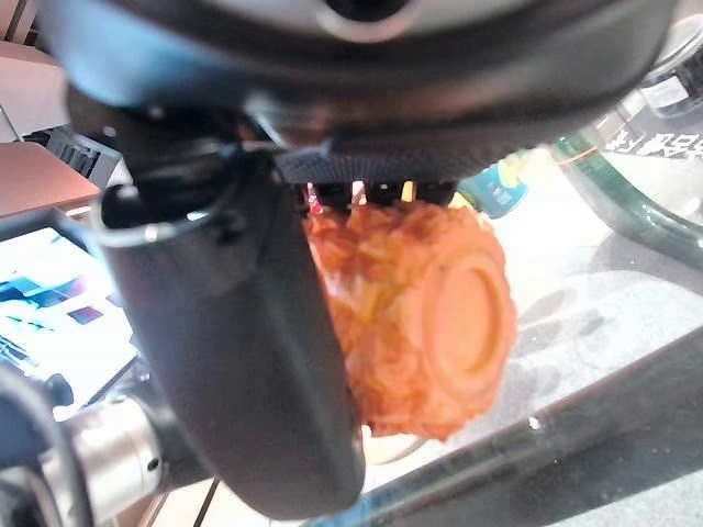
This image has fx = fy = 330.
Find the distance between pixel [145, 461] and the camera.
20.0 centimeters

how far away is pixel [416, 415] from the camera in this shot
8.2 centimeters

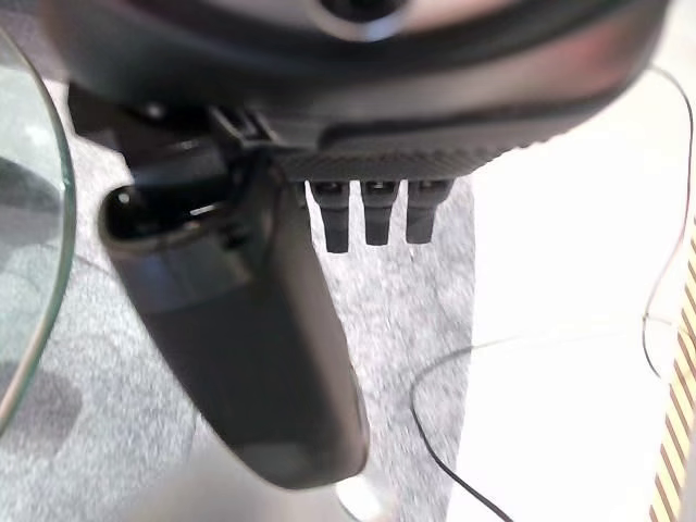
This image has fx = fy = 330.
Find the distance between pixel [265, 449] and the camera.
7.7 centimeters

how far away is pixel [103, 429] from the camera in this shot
43.3 centimeters

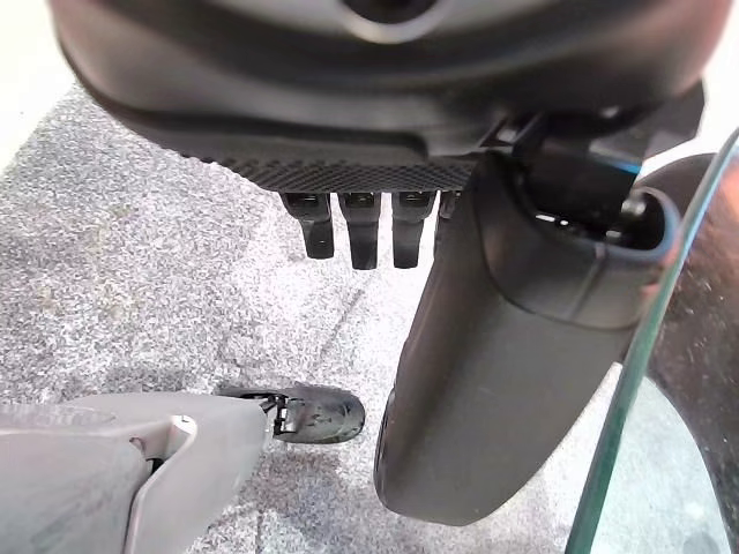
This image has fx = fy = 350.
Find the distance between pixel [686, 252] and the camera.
20.4 centimeters

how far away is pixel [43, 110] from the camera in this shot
46.5 centimeters

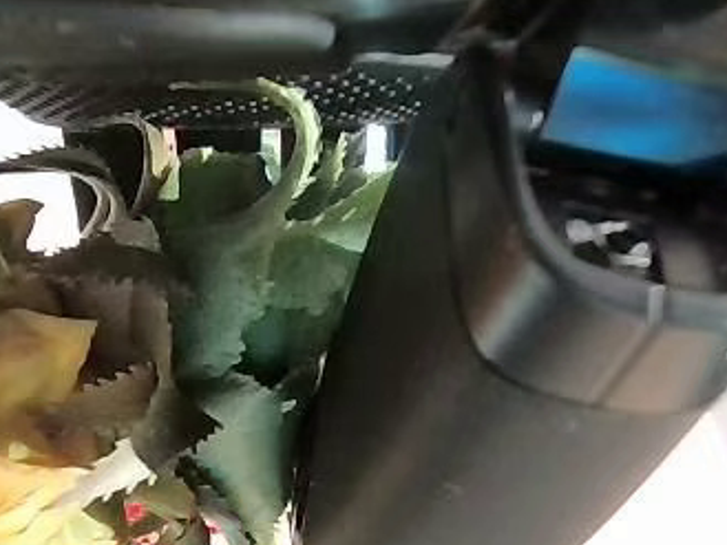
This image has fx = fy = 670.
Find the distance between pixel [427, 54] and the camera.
6.4 centimeters

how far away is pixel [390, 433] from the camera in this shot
6.6 centimeters

